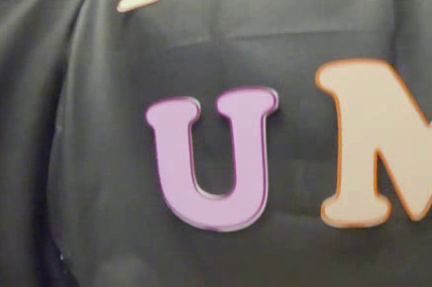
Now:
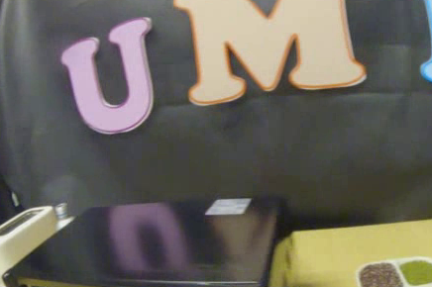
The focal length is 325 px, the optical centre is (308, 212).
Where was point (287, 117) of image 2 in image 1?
[430, 246]
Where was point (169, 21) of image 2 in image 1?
[304, 102]
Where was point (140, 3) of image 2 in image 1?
[260, 65]
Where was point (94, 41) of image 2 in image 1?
[195, 104]
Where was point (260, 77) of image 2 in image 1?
[409, 201]
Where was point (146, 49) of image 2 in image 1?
[266, 134]
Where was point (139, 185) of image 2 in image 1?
out of view
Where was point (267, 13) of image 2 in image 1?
[428, 118]
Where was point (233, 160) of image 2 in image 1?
[355, 286]
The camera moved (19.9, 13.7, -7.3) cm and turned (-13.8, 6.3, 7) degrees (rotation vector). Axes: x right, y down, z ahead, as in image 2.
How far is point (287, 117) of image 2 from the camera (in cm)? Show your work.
In image 1: (430, 246)
Lens distortion: too large to triangulate
Estimated depth ≈ 64.6 cm
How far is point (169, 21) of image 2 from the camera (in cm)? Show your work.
In image 1: (304, 102)
Lens distortion: too large to triangulate
Estimated depth ≈ 53.1 cm
